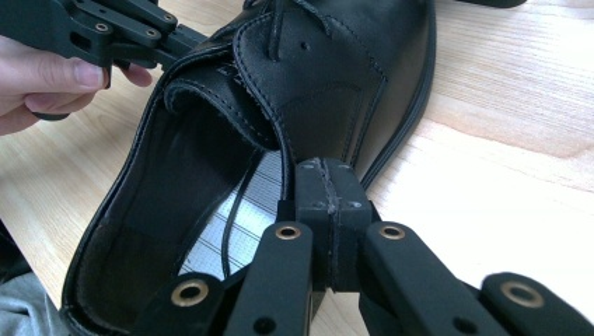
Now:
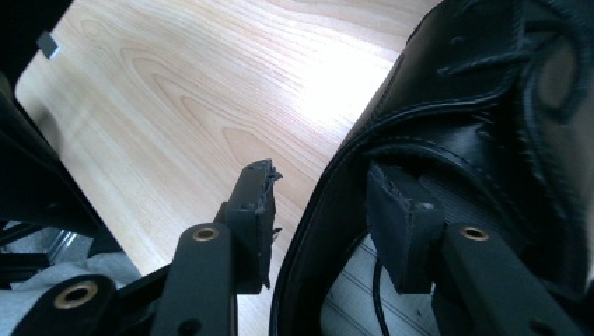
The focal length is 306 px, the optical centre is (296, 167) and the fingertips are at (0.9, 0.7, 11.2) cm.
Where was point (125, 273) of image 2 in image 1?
[34, 294]
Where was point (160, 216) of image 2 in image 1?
[66, 223]
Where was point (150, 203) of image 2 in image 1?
[59, 213]
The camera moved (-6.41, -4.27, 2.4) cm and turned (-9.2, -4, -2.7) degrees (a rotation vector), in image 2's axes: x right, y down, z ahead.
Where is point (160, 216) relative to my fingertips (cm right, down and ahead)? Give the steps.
Same point in image 1: (66, 223)
Lens distortion: small
Corrected for the turn = (66, 223) rotated by (9.2, 4, 2.7) degrees = (99, 162)
Disparity in x = 99 − 160 = -61 px
Pixels from centre = 99 − 296 = -197 px
Depth = (focal length × move right − pixels from centre × move ahead) / disparity = (306 × (-6.41) − (-197) × 2.4) / (-61) = (-1961.46 − (-472.8)) / (-61) = -1488.66 / (-61) = 24.4 cm
Right of the camera = (x − centre x) × depth / focal length = (160 − 296) × 24.4 / 306 = -10.8 cm
Down from the camera = (y − centre y) × depth / focal length = (216 − 167) × 24.4 / 306 = 3.9 cm
Offset = (right, down, depth) − fingertips = (-10.8, 3.9, 24.4) − (0.9, 0.7, 11.2) = (-11.7, 3.2, 13.2) cm
Between the fingers? no
